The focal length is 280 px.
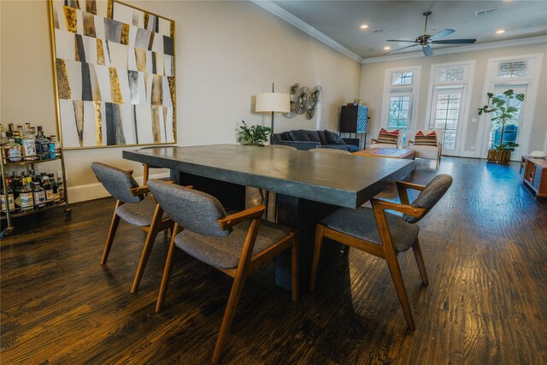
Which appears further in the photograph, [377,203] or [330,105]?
[330,105]

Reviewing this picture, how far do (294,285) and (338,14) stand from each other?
5.67 m

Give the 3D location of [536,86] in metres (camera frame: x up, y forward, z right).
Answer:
(2.36, 6.95, 6.47)

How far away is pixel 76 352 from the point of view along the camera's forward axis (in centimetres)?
112

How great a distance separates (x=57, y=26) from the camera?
2676 millimetres

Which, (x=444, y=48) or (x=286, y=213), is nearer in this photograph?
(x=286, y=213)

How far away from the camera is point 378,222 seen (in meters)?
1.24

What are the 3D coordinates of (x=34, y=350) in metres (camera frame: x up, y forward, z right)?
(-0.67, 1.13, -0.95)

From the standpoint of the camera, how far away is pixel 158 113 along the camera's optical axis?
3.65m

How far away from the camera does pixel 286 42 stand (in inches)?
227

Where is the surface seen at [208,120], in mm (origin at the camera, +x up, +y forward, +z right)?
(952, 4363, -1011)

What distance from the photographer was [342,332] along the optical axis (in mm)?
1263

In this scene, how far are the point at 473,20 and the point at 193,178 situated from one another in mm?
6692

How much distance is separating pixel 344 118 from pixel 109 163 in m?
6.50

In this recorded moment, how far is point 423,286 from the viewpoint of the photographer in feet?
5.42

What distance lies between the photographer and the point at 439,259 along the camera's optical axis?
2000 millimetres

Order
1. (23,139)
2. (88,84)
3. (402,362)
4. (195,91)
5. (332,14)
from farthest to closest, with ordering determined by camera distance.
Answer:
(332,14) → (195,91) → (88,84) → (23,139) → (402,362)

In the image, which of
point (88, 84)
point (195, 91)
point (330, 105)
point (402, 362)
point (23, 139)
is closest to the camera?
point (402, 362)

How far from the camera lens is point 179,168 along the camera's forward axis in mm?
1607

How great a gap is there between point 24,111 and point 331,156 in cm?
279

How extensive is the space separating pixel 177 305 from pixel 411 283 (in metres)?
1.34

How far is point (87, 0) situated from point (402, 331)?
386cm
